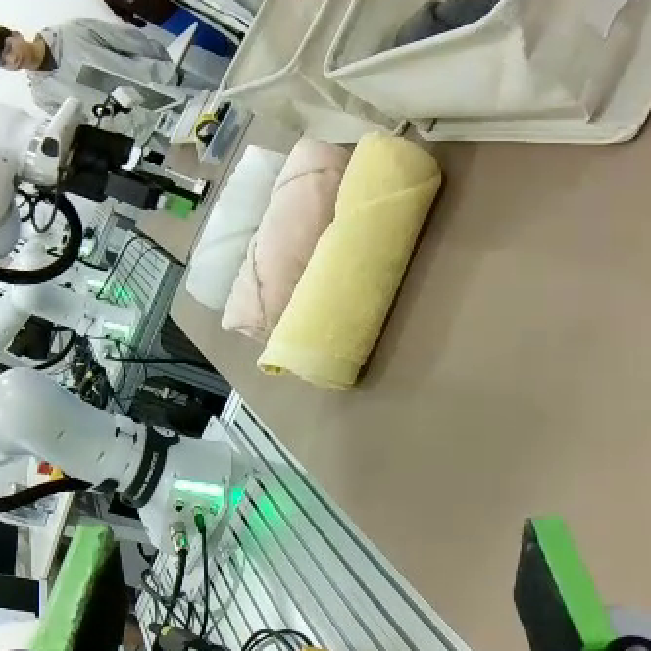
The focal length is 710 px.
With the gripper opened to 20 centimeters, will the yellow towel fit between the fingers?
Yes
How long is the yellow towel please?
20.8 centimeters
